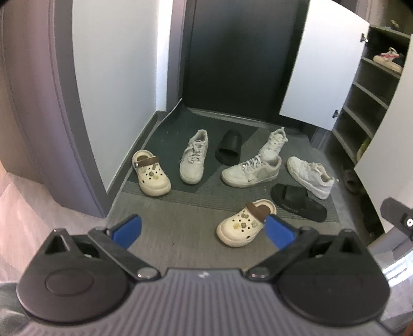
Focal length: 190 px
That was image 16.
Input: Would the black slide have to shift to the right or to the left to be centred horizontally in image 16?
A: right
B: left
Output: B
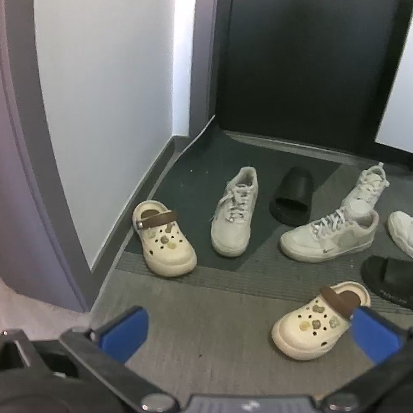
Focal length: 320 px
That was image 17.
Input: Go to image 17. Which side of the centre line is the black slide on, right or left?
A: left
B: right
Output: B
